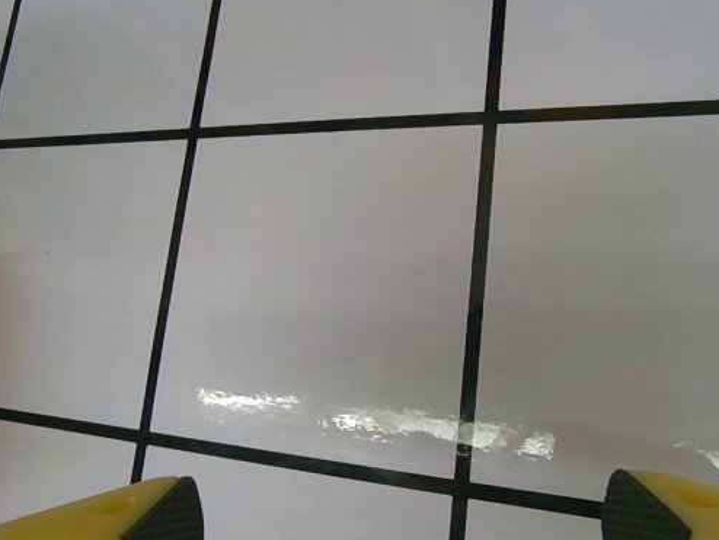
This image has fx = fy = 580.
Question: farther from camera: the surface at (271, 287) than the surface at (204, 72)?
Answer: no

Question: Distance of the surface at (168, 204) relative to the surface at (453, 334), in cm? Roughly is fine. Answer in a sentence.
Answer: The estimated distance from the surface at (168, 204) to the surface at (453, 334) is 11 cm.

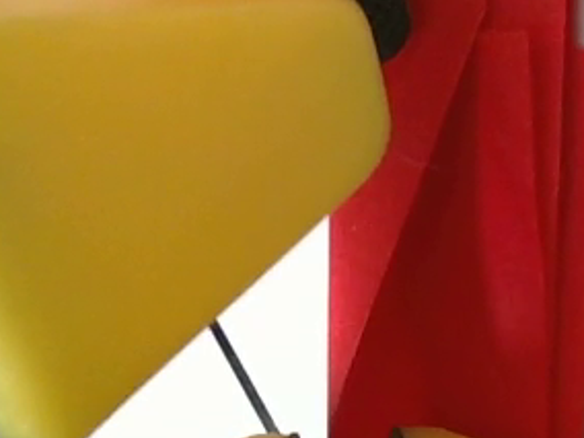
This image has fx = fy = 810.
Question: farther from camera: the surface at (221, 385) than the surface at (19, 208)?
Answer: yes

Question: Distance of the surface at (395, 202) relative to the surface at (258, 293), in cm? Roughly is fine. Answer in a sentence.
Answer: The estimated distance from the surface at (395, 202) to the surface at (258, 293) is 5 cm.

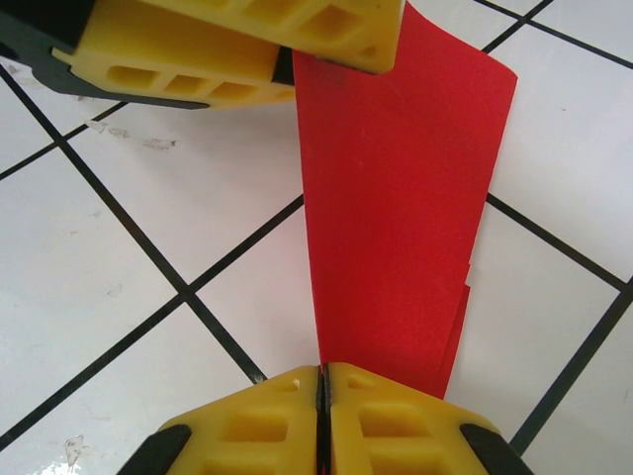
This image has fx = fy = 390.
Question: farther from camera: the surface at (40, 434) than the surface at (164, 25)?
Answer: yes

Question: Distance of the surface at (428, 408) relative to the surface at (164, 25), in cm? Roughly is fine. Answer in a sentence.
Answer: The estimated distance from the surface at (428, 408) to the surface at (164, 25) is 9 cm.

